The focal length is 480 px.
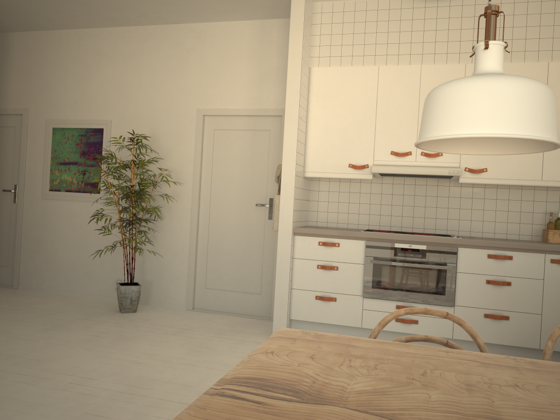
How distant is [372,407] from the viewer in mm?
855

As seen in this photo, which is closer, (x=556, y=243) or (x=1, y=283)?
(x=556, y=243)

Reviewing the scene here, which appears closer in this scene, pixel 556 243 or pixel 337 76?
pixel 556 243

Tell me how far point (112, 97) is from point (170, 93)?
0.67m

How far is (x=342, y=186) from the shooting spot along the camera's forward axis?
4.48 meters

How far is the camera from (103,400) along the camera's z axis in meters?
2.62

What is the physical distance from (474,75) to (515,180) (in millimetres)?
3386

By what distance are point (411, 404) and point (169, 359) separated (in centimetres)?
277

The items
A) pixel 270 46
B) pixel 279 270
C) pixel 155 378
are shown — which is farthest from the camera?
pixel 270 46

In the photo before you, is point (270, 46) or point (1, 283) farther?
point (1, 283)

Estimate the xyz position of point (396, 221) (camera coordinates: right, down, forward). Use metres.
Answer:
(1.05, 0.13, 4.35)

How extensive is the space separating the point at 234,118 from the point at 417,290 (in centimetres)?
239

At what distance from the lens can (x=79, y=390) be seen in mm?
2731

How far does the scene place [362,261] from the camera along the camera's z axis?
387 centimetres

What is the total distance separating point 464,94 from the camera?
75 cm

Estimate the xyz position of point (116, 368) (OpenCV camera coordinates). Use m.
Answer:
(-1.05, 1.04, 3.11)

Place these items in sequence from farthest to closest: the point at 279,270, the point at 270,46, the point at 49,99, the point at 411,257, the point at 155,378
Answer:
the point at 49,99, the point at 270,46, the point at 279,270, the point at 411,257, the point at 155,378

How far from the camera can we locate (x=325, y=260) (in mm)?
3950

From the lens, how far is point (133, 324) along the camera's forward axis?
424 cm

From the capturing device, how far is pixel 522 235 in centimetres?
407

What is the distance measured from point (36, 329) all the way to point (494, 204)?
3.92 m

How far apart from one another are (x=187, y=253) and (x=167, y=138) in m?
1.20

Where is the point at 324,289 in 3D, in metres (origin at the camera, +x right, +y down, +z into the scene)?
(0.36, 0.67, 3.95)
